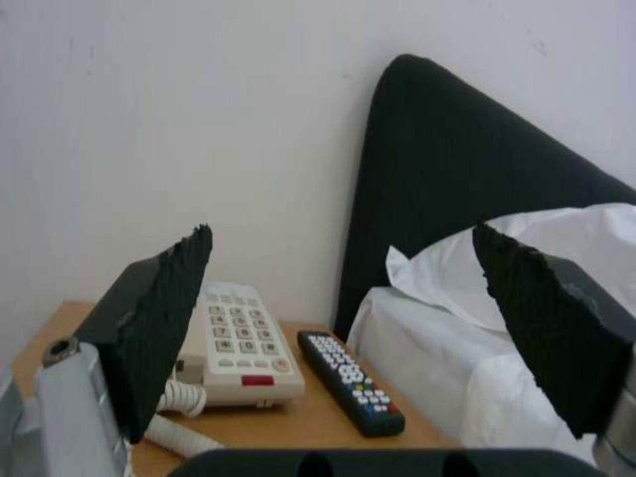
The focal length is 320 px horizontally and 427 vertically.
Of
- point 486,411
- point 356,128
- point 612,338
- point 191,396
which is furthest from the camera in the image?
point 356,128

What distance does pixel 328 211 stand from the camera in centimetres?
60.9

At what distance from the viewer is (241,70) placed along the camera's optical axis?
1.681 feet

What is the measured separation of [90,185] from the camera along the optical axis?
1.441 feet

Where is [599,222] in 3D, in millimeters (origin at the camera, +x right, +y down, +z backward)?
(356, -16, -407)

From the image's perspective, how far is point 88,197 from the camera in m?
0.440

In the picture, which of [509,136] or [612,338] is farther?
[509,136]

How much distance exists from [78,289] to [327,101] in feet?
1.458

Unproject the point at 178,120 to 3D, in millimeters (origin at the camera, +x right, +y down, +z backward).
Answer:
(-206, -133, -479)

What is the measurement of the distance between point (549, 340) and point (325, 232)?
52.7 cm

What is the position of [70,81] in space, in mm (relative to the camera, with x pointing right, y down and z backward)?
(-321, -155, -419)

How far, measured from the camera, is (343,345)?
1.862 ft

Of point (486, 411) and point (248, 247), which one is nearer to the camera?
point (486, 411)

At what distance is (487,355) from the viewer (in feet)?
1.225

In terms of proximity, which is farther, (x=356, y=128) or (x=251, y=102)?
(x=356, y=128)

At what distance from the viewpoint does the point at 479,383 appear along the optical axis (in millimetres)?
344

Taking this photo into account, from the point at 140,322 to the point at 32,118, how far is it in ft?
1.548

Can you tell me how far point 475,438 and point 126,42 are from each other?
564 mm

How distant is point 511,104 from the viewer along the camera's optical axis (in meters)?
0.809

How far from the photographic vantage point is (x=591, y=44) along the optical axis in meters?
0.938

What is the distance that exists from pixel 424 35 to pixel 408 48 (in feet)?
0.157

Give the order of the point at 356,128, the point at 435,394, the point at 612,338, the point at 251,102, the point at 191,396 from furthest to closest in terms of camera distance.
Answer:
1. the point at 356,128
2. the point at 251,102
3. the point at 435,394
4. the point at 191,396
5. the point at 612,338

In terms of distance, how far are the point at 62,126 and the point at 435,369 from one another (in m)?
0.529
